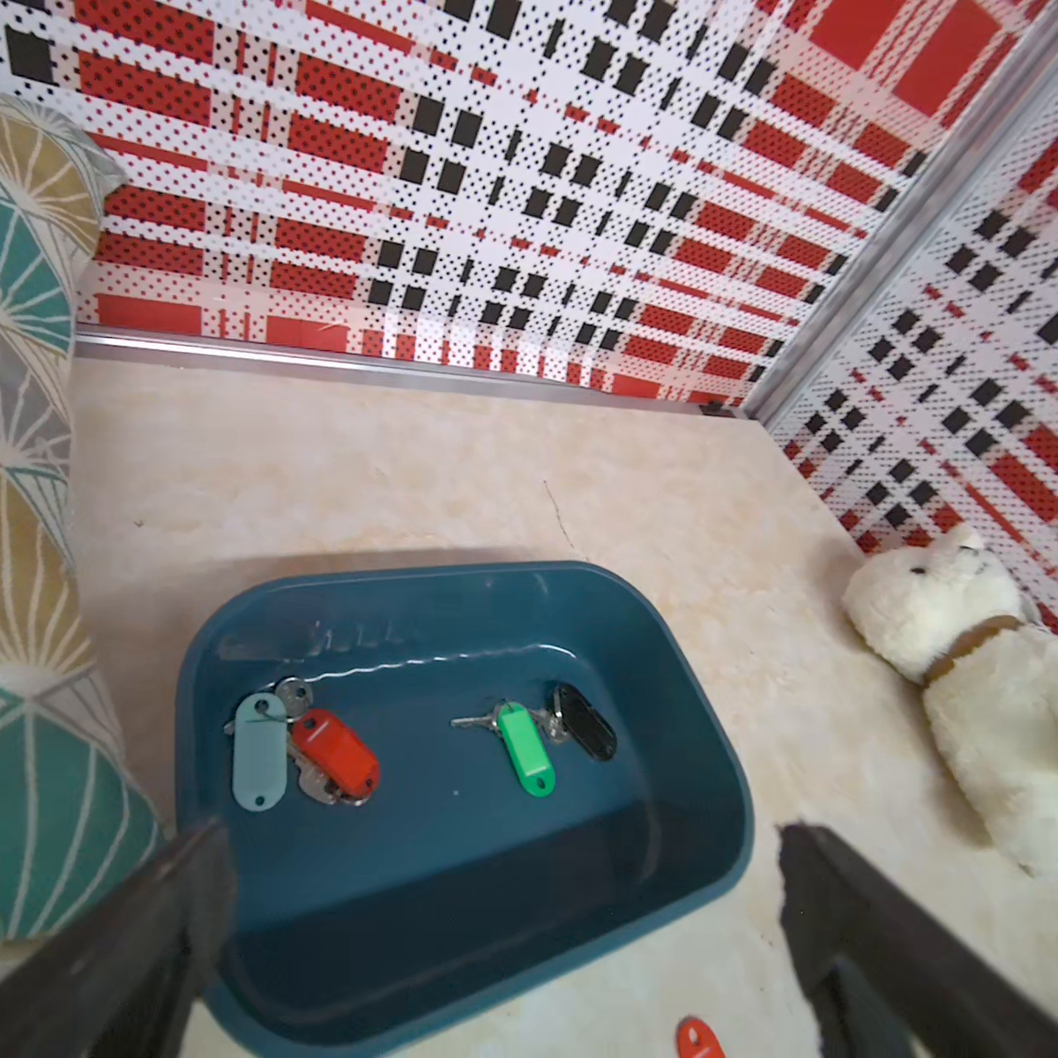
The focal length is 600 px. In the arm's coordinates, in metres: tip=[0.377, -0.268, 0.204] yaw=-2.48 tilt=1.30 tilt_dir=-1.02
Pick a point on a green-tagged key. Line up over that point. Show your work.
Green-tagged key: at (511, 721)
Going straight down, the gripper lands at: (303, 1048)
Gap right in the image: about 0.082 m
Gap up in the image: about 0.134 m
Image right, in the arm's axes = (cos(yaw), sin(yaw)) = (cos(-2.48), sin(-2.48)) = (-0.789, -0.614)
Image up, in the arm's axes = (-sin(yaw), cos(yaw)) = (0.614, -0.789)
Move = gap right * image right + gap up * image up = 0.082 * (-0.789, -0.614) + 0.134 * (0.614, -0.789) = (0.018, -0.156) m
Goal = tip + move = (0.377, -0.268) + (0.018, -0.156) = (0.395, -0.424) m
Distance to move = sqrt(0.018^2 + (-0.156)^2) = 0.157 m
Lined up before moving (within 0.02 m)? 0.157 >= 0.02, so no
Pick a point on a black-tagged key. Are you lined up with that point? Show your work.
Black-tagged key: at (582, 721)
Going straight down, the gripper lands at: (303, 1048)
Gap right in the image: about 0.127 m
Gap up in the image: about 0.144 m
Image right, in the arm's axes = (cos(yaw), sin(yaw)) = (cos(-2.48), sin(-2.48)) = (-0.789, -0.614)
Image up, in the arm's axes = (-sin(yaw), cos(yaw)) = (0.614, -0.789)
Move = gap right * image right + gap up * image up = 0.127 * (-0.789, -0.614) + 0.144 * (0.614, -0.789) = (-0.012, -0.192) m
Goal = tip + move = (0.377, -0.268) + (-0.012, -0.192) = (0.365, -0.460) m
Distance to move = sqrt((-0.012)^2 + (-0.192)^2) = 0.192 m
Lined up (within 0.02 m)? 0.192 >= 0.02, so no
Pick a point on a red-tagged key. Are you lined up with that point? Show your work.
Red-tagged key: at (324, 736)
Going straight down, the gripper lands at: (303, 1048)
Gap right in the image: about -0.017 m (as if seen from straight overhead; perspective puts the point's pixel right of the landing spot)
Gap up in the image: about 0.107 m
Image right, in the arm's axes = (cos(yaw), sin(yaw)) = (cos(-2.48), sin(-2.48)) = (-0.789, -0.614)
Image up, in the arm's axes = (-sin(yaw), cos(yaw)) = (0.614, -0.789)
Move = gap right * image right + gap up * image up = -0.017 * (-0.789, -0.614) + 0.107 * (0.614, -0.789) = (0.079, -0.074) m
Goal = tip + move = (0.377, -0.268) + (0.079, -0.074) = (0.456, -0.342) m
Distance to move = sqrt(0.079^2 + (-0.074)^2) = 0.108 m
Lined up (within 0.02 m)? 0.108 >= 0.02, so no
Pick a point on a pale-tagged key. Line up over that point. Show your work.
Pale-tagged key: at (258, 721)
Going straight down, the gripper lands at: (303, 1048)
Gap right in the image: about -0.047 m
Gap up in the image: about 0.107 m
Image right, in the arm's axes = (cos(yaw), sin(yaw)) = (cos(-2.48), sin(-2.48)) = (-0.789, -0.614)
Image up, in the arm's axes = (-sin(yaw), cos(yaw)) = (0.614, -0.789)
Move = gap right * image right + gap up * image up = -0.047 * (-0.789, -0.614) + 0.107 * (0.614, -0.789) = (0.103, -0.056) m
Goal = tip + move = (0.377, -0.268) + (0.103, -0.056) = (0.480, -0.324) m
Distance to move = sqrt(0.103^2 + (-0.056)^2) = 0.117 m
Lined up before moving (within 0.02 m)? 0.117 >= 0.02, so no
